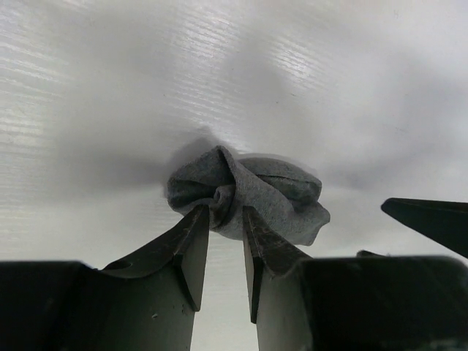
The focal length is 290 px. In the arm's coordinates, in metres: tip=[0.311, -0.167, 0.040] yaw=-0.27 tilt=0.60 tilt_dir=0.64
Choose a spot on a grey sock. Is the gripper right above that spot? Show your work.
Grey sock: at (283, 191)
Where the gripper would land: (224, 209)
Offset right in the picture ≈ 0.047 m
Offset up in the picture ≈ -0.007 m (measured parallel to the ground, though from here the point appears above the landing spot)
Picture right, in the arm's axes = (cos(yaw), sin(yaw)) = (cos(-0.27), sin(-0.27)) = (0.964, -0.267)
Picture up, in the arm's axes = (-sin(yaw), cos(yaw)) = (0.267, 0.964)
Move = offset right × picture right + offset up × picture up = 0.047 × (0.964, -0.267) + (-0.007) × (0.267, 0.964) = (0.043, -0.019) m
Goal = tip + move = (0.311, -0.167) + (0.043, -0.019) = (0.354, -0.186) m
Distance to move = √(0.043² + (-0.019)²) = 0.047 m
Lined up (within 0.02 m)? 0.047 ≥ 0.02, so no
